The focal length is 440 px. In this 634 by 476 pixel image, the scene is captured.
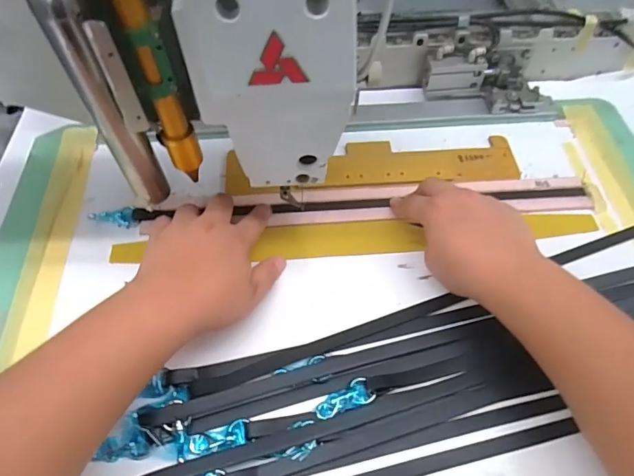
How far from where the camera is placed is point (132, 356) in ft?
0.94

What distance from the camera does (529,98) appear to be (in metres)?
0.52

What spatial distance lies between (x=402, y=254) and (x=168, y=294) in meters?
0.23

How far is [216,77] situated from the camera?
276mm

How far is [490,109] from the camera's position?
1.732 feet

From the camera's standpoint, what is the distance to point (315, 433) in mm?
336

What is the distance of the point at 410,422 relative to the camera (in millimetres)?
346

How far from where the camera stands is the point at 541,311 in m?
0.32

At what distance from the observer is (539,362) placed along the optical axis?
320 mm

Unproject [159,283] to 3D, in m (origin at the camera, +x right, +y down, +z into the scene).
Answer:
(-0.116, 0.034, 0.320)

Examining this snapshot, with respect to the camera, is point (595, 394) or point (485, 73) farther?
point (485, 73)

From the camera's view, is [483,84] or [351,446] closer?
[351,446]

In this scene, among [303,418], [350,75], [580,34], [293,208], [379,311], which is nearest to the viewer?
[350,75]

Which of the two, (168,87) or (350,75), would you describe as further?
(168,87)

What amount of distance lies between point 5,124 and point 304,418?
553 mm

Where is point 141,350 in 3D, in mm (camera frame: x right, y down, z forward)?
(-117, 75, 292)

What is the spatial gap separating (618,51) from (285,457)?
59.8 cm

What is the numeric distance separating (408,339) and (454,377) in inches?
1.88

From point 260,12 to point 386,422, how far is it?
302mm

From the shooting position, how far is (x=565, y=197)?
470 mm

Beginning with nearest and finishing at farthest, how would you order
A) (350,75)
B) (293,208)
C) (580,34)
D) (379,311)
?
(350,75) → (379,311) → (293,208) → (580,34)

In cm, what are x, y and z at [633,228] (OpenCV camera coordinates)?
(32.4, -1.0, 44.7)

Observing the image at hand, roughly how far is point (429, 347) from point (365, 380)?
0.06 meters
